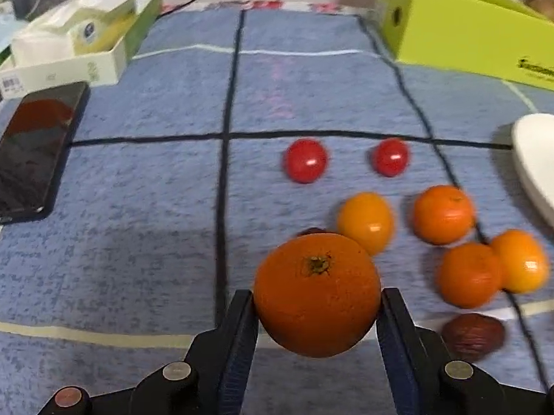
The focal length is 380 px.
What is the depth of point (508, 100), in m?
0.374
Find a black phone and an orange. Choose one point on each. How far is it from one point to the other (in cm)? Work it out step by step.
Black phone: pixel (17, 190), depth ~ 19.8 cm
Orange: pixel (318, 286), depth ~ 10.4 cm
Difference across the image ~ 20.8 cm
Depth difference = 19.8 - 10.4 = 9.4 cm
Straight-line distance = sqrt(difference across the image**2 + depth difference**2) = sqrt(20.8**2 + 9.4**2) = 22.8 cm
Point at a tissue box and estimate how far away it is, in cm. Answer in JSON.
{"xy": [95, 67], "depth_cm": 29.3}
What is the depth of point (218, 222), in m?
0.211
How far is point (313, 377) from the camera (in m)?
0.156
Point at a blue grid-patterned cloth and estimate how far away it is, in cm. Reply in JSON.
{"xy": [95, 294], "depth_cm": 16.8}
